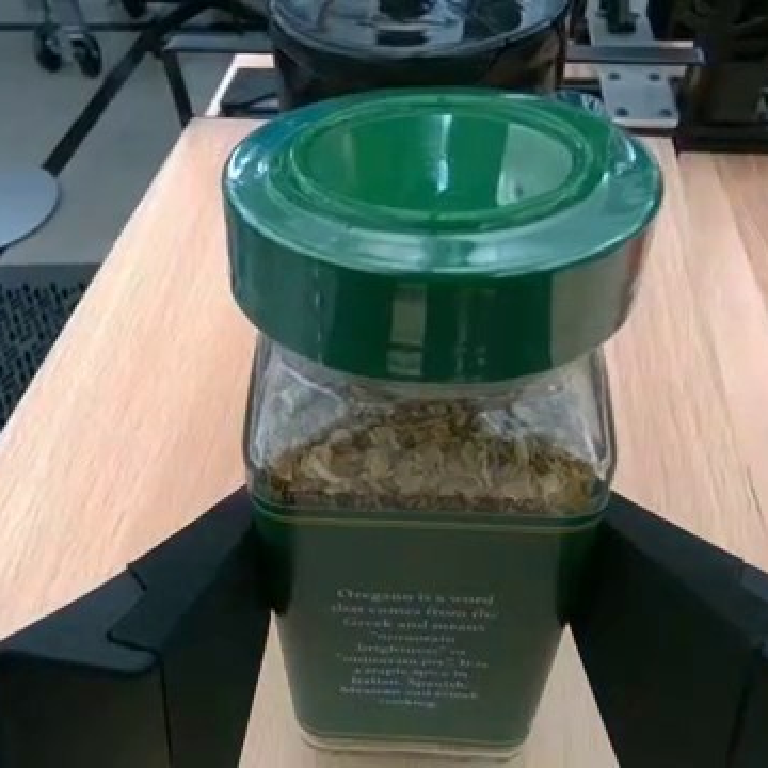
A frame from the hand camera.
Q: I'm wondering whether the green lid at (515, 242) is less wide than 0.02m. Reply YES or NO.
A: NO.
